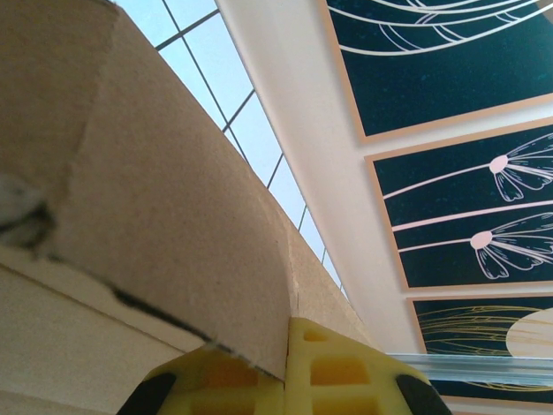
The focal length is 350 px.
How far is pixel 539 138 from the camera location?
450 millimetres

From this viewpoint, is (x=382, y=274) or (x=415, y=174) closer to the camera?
(x=415, y=174)

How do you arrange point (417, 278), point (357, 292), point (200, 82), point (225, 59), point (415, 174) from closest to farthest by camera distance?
point (200, 82) < point (225, 59) < point (415, 174) < point (417, 278) < point (357, 292)

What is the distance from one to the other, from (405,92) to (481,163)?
0.155 metres

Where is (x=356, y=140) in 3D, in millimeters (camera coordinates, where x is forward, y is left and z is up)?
(514, -117, 98)

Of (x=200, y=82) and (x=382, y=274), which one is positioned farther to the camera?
(x=382, y=274)

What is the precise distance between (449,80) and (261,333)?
1.511 ft

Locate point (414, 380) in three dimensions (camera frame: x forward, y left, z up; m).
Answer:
(0.063, -0.025, -0.031)

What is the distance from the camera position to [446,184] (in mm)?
526

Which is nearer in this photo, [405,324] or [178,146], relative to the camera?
[178,146]

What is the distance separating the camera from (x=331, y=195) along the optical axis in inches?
23.14

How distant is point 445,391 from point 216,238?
0.918 meters

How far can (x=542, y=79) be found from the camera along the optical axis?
40.7 cm

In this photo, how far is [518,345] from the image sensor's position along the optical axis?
2.386ft

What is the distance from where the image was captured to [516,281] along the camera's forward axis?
0.614 meters

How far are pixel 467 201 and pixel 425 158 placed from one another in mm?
105

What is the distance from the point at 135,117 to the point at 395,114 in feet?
1.535

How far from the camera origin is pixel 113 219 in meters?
0.047

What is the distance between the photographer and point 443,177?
51.9 centimetres

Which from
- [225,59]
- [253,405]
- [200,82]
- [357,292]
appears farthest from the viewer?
[357,292]

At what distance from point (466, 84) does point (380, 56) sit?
11.2cm

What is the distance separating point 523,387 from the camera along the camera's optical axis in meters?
0.736

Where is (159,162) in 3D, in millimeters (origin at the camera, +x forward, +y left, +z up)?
(62, 21, 8)
